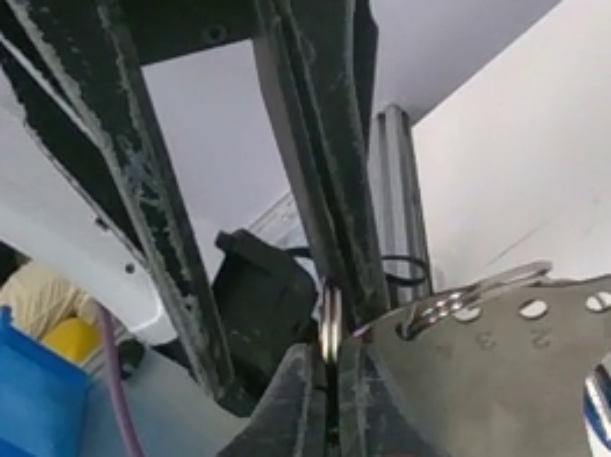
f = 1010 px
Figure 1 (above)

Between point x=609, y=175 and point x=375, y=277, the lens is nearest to point x=375, y=277.
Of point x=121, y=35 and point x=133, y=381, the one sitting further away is point x=133, y=381.
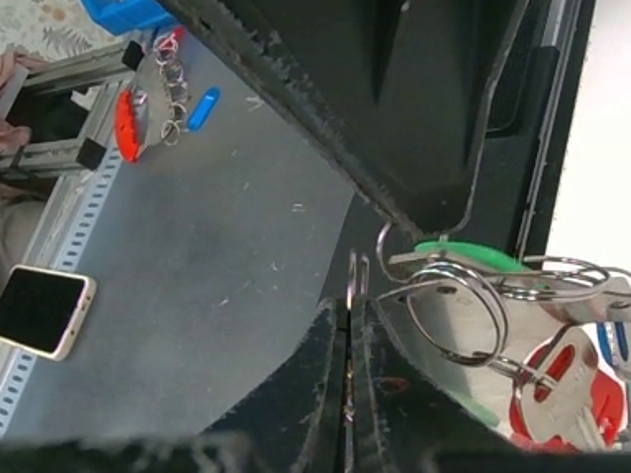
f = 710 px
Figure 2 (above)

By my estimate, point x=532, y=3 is 45.9 cm from the camera.
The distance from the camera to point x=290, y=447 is 7.5 cm.
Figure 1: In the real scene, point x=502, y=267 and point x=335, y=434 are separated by 50.3 cm, point to point.
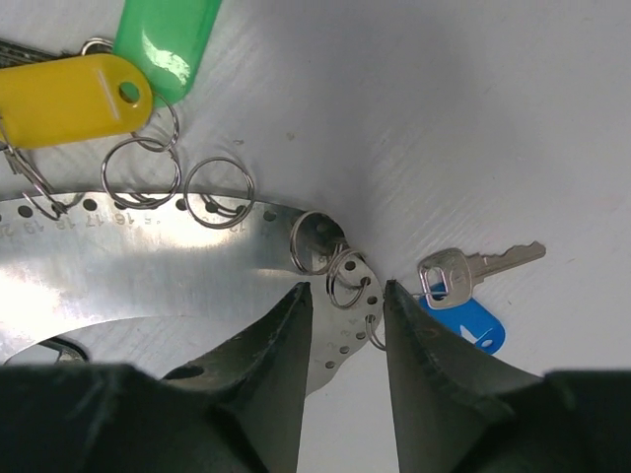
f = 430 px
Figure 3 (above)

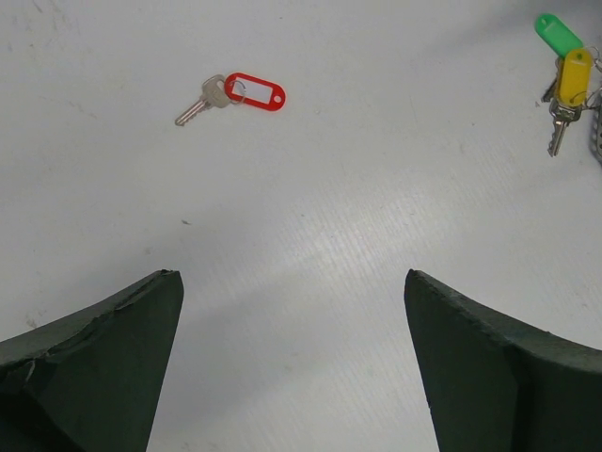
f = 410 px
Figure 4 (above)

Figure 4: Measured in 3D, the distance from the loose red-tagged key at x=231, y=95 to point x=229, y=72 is 2.1 cm.
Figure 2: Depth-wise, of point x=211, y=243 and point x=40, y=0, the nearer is point x=211, y=243.
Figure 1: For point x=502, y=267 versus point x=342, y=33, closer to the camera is point x=342, y=33.
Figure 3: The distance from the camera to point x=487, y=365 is 7.6 cm.
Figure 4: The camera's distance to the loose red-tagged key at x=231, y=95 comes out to 31.7 cm.
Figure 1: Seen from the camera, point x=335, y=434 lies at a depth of 11.0 cm.
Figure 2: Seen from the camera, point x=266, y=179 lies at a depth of 57.4 cm.
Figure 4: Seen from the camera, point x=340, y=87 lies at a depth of 32.9 cm.
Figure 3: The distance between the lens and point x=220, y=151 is 14.4 cm.
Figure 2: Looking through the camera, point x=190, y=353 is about 54.4 cm away.
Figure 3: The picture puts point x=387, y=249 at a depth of 16.3 cm.
